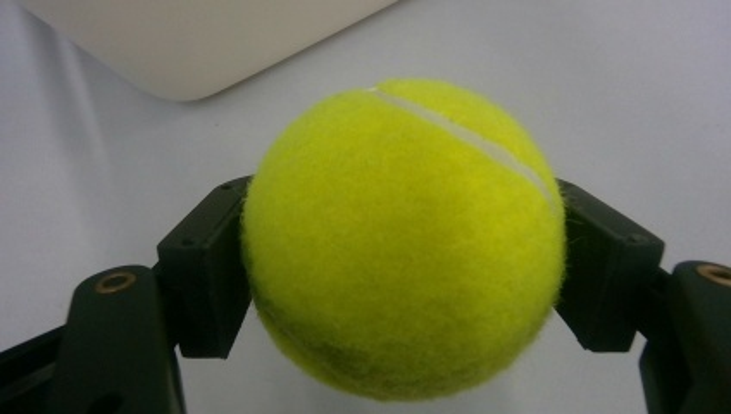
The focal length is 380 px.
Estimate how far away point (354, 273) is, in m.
0.065
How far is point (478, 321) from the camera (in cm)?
6.4
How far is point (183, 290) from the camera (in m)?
0.072
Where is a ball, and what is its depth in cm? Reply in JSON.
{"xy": [402, 221], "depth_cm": 6.4}
